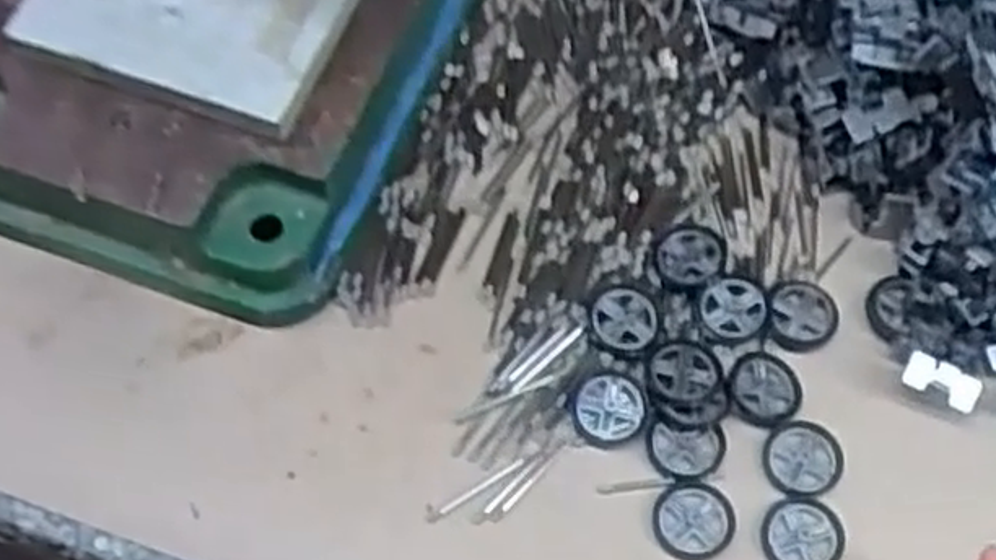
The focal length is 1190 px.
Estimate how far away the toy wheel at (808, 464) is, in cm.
42.2
